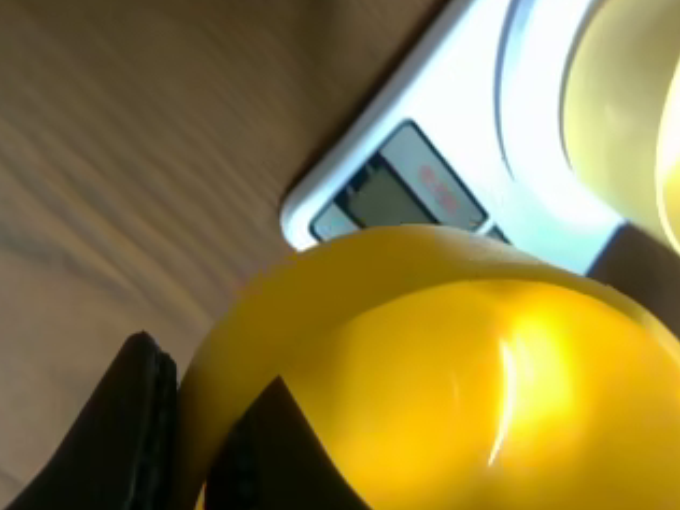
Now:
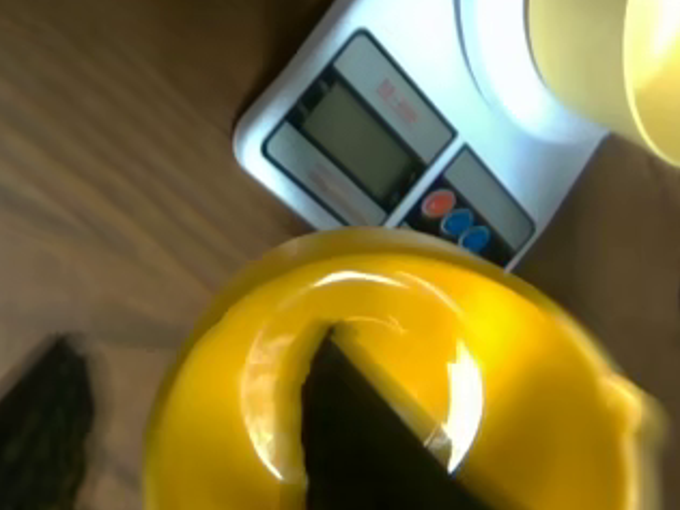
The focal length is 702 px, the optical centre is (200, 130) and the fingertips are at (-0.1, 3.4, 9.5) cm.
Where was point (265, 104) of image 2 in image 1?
[313, 184]
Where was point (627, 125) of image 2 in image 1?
[649, 220]
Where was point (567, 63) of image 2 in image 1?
[596, 156]
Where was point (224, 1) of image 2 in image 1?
[275, 88]
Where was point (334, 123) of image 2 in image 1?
[377, 204]
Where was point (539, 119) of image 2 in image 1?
[565, 206]
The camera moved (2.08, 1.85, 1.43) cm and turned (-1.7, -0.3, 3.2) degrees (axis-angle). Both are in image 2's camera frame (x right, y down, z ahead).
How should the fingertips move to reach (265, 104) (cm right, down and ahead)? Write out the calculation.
In image 1: (313, 184)
Lens distortion: small
With the camera's turn undone = (313, 184) rotated by (1.7, 0.3, -3.2) degrees = (319, 157)
Parallax in x = 319 - 265 = 54 px
Pixels from centre = 319 - 200 = 119 px
Depth = (focal length * move right - pixels from centre * move ahead) / parallax = (702 * 2.08 - 119 * 1.43) / 54 = (1460.16 - 170.17) / 54 = 1289.99 / 54 = 23.9 cm
Right of the camera = (x - centre x) * depth / focal length = (265 - 200) * 23.9 / 702 = 2.2 cm
Down from the camera = (y - centre y) * depth / focal length = (104 - 130) * 23.9 / 702 = -0.9 cm
Offset = (right, down, depth) - fingertips = (2.2, -0.9, 23.9) - (-0.1, 3.4, 9.5) = (2.3, -4.3, 14.4) cm
Would closing now pinch that exact spot? no
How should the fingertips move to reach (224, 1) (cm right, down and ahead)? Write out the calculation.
In image 1: (275, 88)
Lens distortion: small
With the camera's turn undone = (275, 88) rotated by (1.7, 0.3, -3.2) degrees = (276, 63)
Parallax in y = 63 - 1 = 62 px
Pixels from centre = 63 - 130 = -67 px
Depth = (focal length * move down - pixels from centre * move ahead) / parallax = (702 * 1.85 - (-67) * 1.43) / 62 = (1298.7 - (-95.81)) / 62 = 1394.51 / 62 = 22.5 cm
Right of the camera = (x - centre x) * depth / focal length = (224 - 200) * 22.5 / 702 = 0.8 cm
Down from the camera = (y - centre y) * depth / focal length = (1 - 130) * 22.5 / 702 = -4.1 cm
Offset = (right, down, depth) - fingertips = (0.8, -4.1, 22.5) - (-0.1, 3.4, 9.5) = (0.9, -7.5, 13.0) cm
Would closing now pinch that exact spot? no
